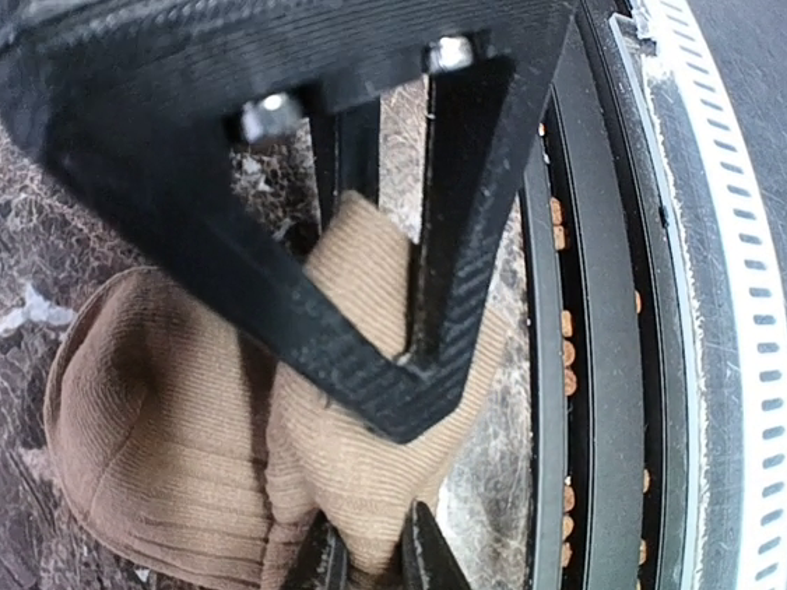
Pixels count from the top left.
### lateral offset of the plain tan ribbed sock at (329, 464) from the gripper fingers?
Left 0.8 cm

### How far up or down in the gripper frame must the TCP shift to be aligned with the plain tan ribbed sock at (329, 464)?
Up 2.4 cm

